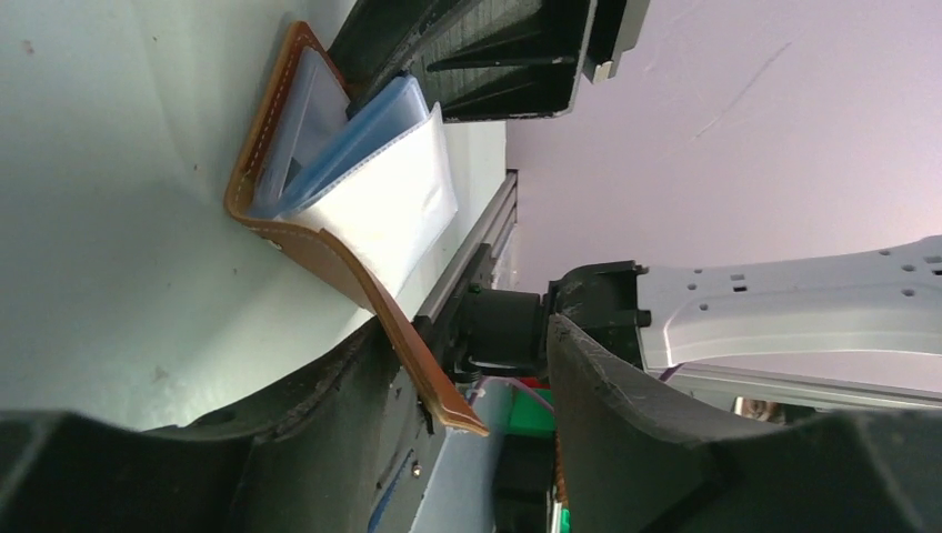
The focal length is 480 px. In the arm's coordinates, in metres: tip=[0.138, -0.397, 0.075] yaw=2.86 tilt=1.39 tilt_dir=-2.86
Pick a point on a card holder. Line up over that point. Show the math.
Card holder: pixel (312, 247)
Where the gripper would land: (271, 307)
Offset right in the image ≈ 0.000 m
Offset up in the image ≈ 0.023 m
Image right, in the arm's axes = (cos(yaw), sin(yaw)) = (cos(2.86), sin(2.86)) = (-0.961, 0.278)
Image up, in the arm's axes = (-sin(yaw), cos(yaw)) = (-0.278, -0.961)
Move = offset right × image right + offset up × image up = 0.000 × (-0.961, 0.278) + 0.023 × (-0.278, -0.961) = (-0.006, -0.022) m
New position = tip + move = (0.138, -0.397) + (-0.006, -0.022) = (0.132, -0.419) m
Length of the move = √((-0.006)² + (-0.022)²) = 0.023 m
Lined up to begin with (within 0.02 m)? 0.023 ≥ 0.02, so no
